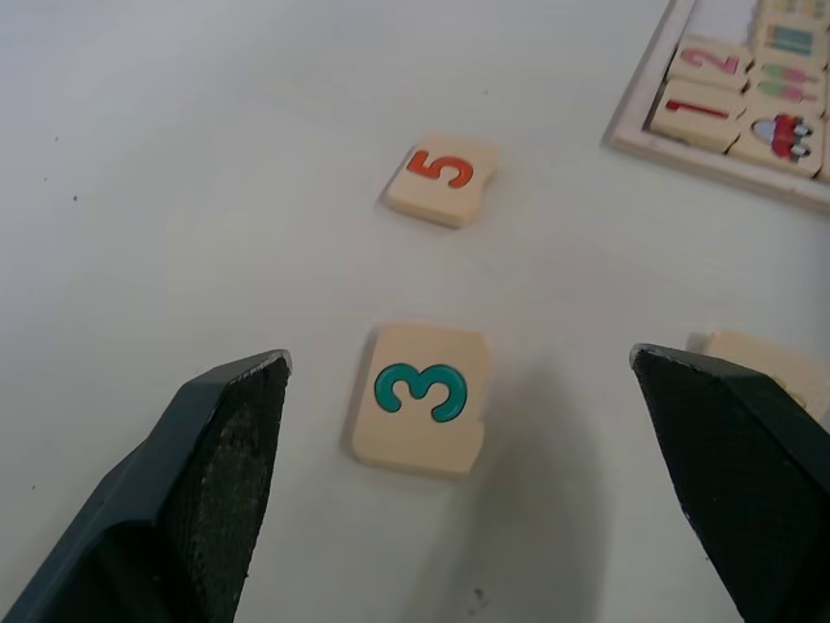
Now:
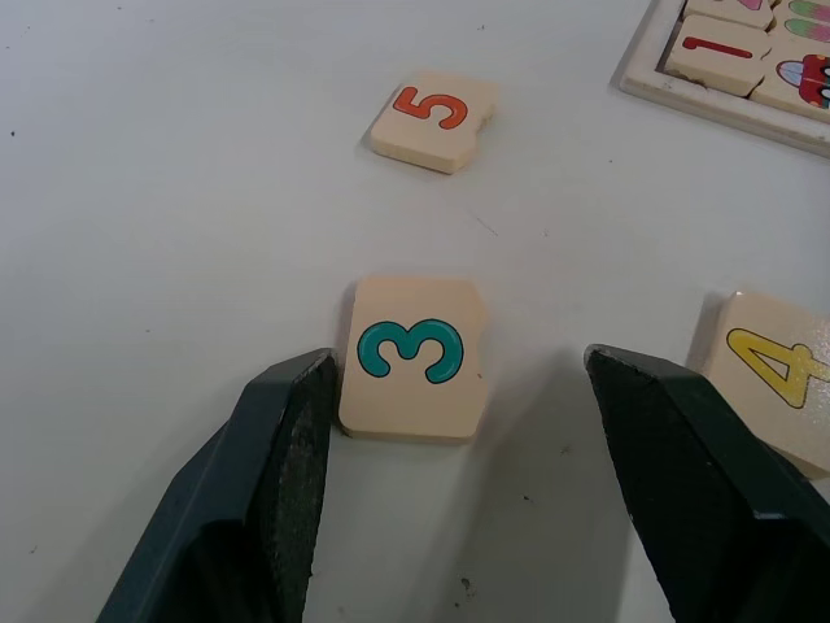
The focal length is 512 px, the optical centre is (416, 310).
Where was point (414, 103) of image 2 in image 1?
[425, 165]
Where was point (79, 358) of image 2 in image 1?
[138, 397]
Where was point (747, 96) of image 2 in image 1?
[725, 153]
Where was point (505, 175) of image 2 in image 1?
[507, 229]
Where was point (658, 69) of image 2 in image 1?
[644, 128]
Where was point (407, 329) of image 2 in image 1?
[419, 371]
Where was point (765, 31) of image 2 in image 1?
[740, 93]
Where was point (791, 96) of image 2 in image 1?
[764, 152]
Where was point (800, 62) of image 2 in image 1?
[773, 121]
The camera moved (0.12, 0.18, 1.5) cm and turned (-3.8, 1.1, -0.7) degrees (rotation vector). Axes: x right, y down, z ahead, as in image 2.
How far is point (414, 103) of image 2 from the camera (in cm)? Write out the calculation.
Match in image 1: (425, 165)
Lens distortion: small
Without the rotation = (425, 165) rotated by (3.8, -1.1, 0.7) degrees = (417, 128)
Disparity in y = 128 − 103 = 25 px
Pixels from centre = 128 − 310 = -182 px
Depth = (focal length × move down − pixels from centre × move ahead) ÷ disparity = (512 × 0.18 − (-182) × 1.5) ÷ 25 = (92.16 − (-273)) ÷ 25 = 365.16 ÷ 25 = 14.6 cm
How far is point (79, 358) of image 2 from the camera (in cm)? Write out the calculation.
Match in image 1: (138, 397)
Lens distortion: small
Without the rotation = (138, 397) rotated by (3.8, -1.1, 0.7) degrees = (127, 360)
Disparity in x = 127 − 79 = 48 px
Pixels from centre = 127 − 416 = -289 px
Depth = (focal length × move right − pixels from centre × move ahead) ÷ disparity = (512 × 0.12 − (-289) × 1.5) ÷ 48 = (61.44 − (-433.5)) ÷ 48 = 494.94 ÷ 48 = 10.3 cm
